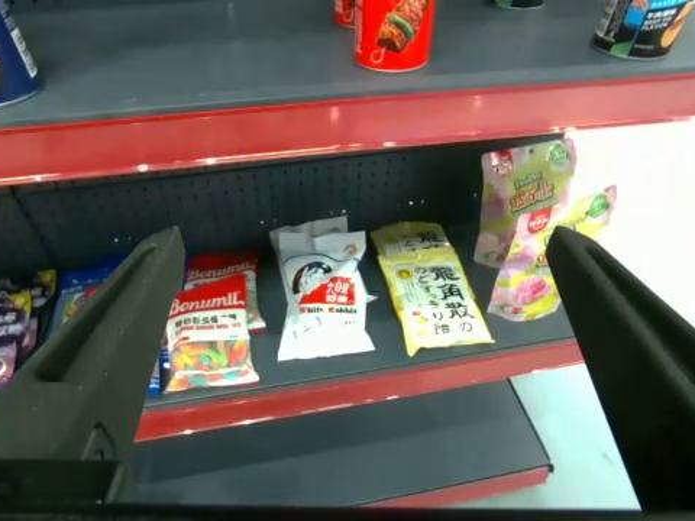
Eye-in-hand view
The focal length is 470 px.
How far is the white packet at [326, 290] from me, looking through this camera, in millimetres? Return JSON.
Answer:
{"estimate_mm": 738}
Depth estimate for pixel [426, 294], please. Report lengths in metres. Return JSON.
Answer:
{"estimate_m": 0.789}
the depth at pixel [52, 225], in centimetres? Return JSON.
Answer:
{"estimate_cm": 76.5}
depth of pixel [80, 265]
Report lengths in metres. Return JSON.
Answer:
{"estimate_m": 0.826}
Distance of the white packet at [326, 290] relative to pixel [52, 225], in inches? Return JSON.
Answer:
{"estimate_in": 18.5}
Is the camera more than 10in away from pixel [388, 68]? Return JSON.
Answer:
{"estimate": true}
